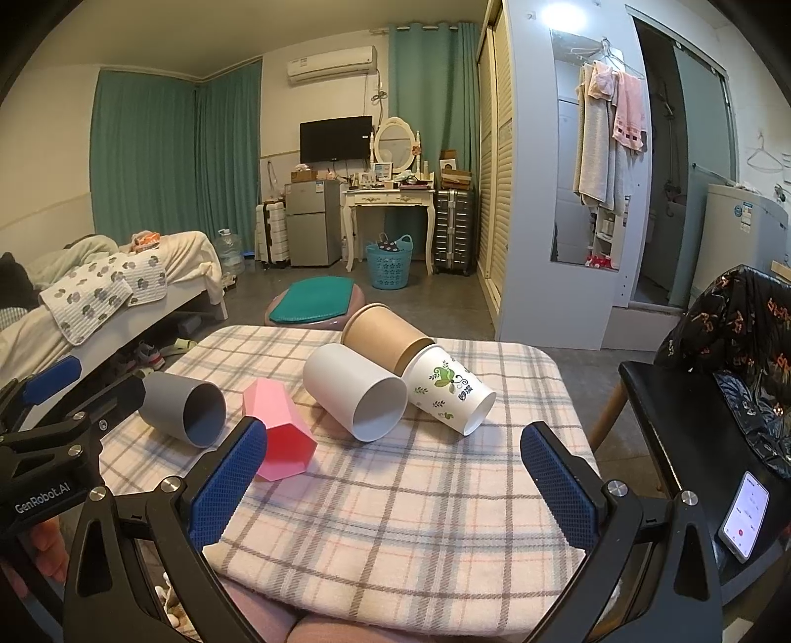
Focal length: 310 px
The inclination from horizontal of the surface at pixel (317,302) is 1°.
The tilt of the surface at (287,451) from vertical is 0°.
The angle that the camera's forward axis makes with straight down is 65°.
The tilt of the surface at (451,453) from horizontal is 0°.
